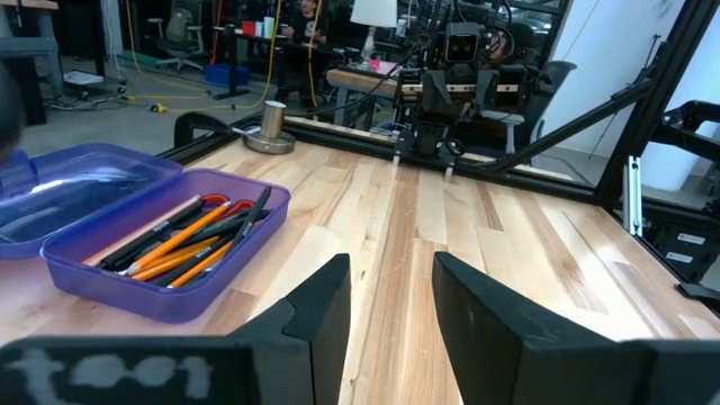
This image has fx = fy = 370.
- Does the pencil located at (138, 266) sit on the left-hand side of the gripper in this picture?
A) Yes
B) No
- A
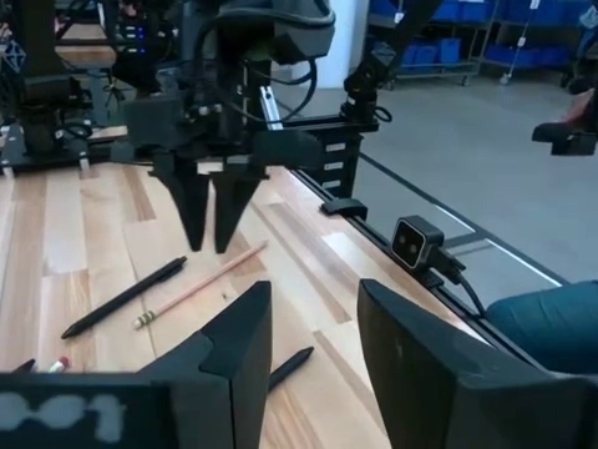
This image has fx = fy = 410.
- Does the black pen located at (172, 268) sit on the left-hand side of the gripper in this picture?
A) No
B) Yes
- B
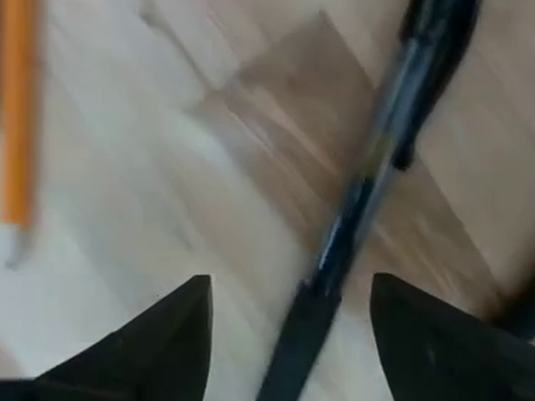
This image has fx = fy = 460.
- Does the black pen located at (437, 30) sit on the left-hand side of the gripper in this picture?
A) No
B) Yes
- A
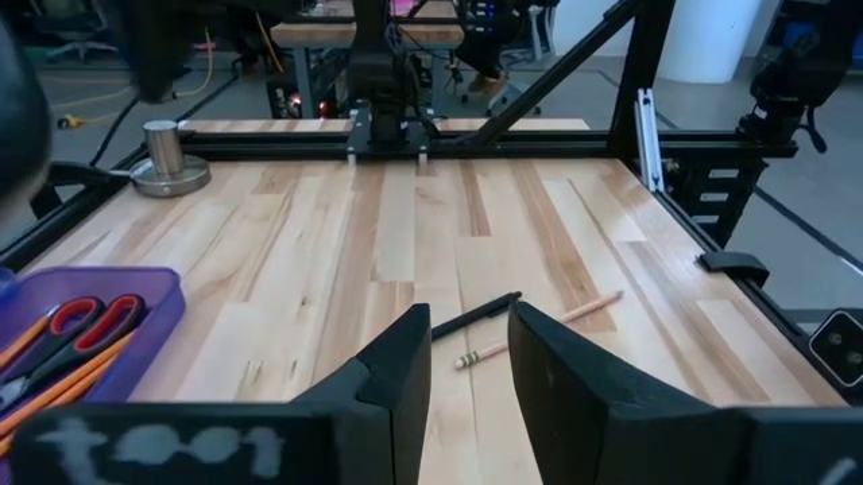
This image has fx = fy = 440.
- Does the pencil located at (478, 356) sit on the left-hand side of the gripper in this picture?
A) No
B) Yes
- A
